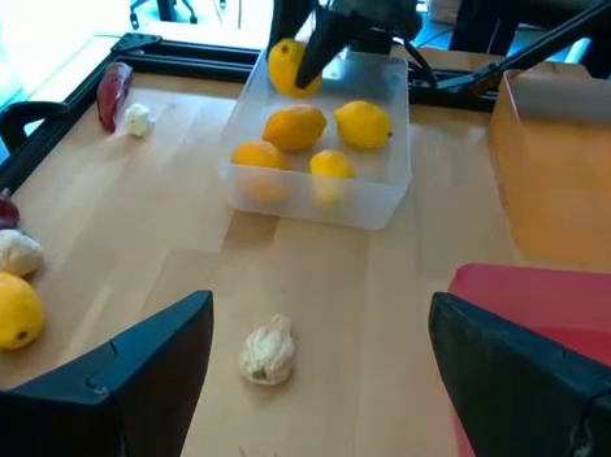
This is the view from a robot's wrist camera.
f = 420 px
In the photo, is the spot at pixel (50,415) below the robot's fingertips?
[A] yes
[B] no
[A] yes
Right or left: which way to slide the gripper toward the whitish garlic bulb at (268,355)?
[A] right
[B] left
[B] left
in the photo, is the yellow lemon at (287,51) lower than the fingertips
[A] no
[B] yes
[A] no
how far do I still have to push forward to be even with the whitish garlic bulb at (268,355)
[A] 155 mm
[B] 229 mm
[A] 155 mm
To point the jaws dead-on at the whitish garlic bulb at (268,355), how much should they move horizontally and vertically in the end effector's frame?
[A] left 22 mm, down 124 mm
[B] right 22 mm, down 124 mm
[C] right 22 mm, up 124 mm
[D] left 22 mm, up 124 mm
[A] left 22 mm, down 124 mm
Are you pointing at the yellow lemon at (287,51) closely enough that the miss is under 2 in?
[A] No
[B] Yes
[A] No
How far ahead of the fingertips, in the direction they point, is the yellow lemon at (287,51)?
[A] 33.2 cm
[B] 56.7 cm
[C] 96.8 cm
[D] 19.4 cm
[A] 33.2 cm
